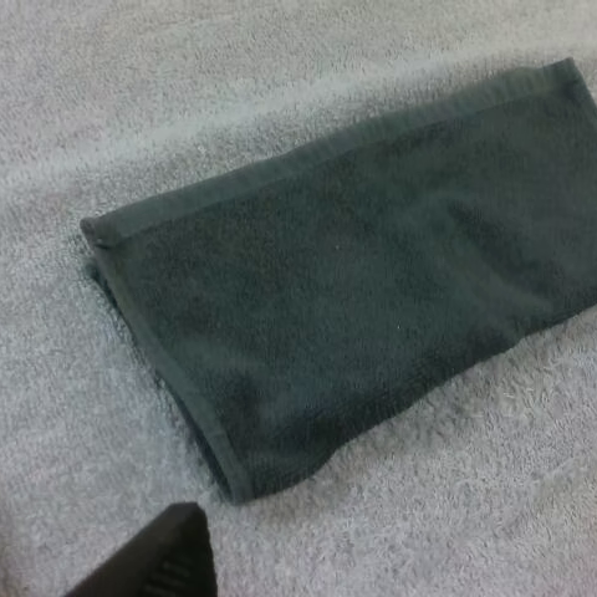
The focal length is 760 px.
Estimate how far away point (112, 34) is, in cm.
35.1
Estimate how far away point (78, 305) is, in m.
0.303
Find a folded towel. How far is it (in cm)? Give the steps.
Location: (386, 268)
Opposite edges: (328, 137), (465, 369)
Apparent size = sqrt((465 - 328)**2 + (369 - 137)**2) = 269 px
Physical size ~ 13.0 cm
Depth = focal length * physical size / apparent size = 760 * 13.0 / 269 = 36.7 cm
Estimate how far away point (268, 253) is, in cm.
33.5
